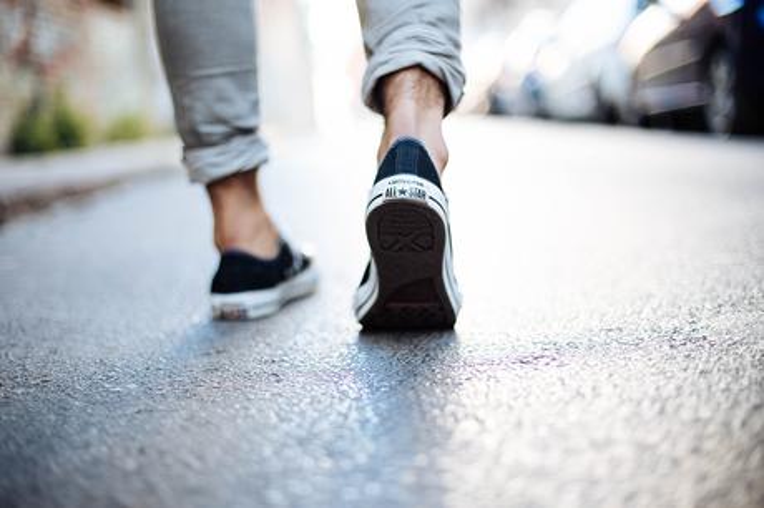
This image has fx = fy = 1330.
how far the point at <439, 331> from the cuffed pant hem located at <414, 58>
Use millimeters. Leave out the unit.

285

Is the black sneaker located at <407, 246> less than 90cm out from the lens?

no

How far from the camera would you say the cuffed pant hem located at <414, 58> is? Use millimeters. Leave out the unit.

1371

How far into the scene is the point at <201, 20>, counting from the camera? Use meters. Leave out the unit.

1.535

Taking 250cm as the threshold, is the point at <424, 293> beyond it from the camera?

no

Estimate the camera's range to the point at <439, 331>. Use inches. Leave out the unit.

55.1

